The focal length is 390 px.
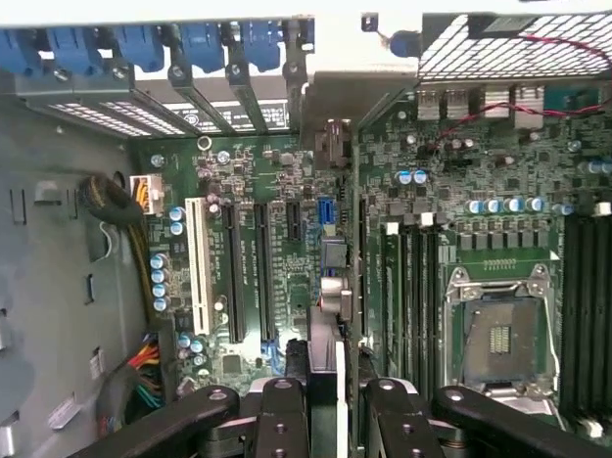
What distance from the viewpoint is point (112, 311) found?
0.212m

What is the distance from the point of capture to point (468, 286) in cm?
25.3

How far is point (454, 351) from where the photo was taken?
0.847 ft

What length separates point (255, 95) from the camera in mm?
155

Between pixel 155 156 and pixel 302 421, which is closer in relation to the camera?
pixel 302 421

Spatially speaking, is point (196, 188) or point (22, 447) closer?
point (22, 447)

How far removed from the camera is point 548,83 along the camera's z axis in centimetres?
21.9

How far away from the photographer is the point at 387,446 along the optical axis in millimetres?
76

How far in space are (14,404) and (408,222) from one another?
20.4 cm

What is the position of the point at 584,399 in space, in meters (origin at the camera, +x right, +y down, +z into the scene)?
(0.192, 0.118, 0.262)

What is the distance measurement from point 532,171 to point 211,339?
0.237 metres

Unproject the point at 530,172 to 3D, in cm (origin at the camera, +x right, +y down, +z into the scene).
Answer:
(14.7, -3.7, 25.2)

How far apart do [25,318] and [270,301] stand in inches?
5.26

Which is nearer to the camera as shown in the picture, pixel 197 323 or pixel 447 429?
pixel 447 429

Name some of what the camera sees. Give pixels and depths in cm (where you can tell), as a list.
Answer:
- empty processor socket (498, 337): 25.9 cm
- gpu (332, 289)

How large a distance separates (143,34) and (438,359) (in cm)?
24.7

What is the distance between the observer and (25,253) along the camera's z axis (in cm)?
14.8

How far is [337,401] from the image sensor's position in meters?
0.115
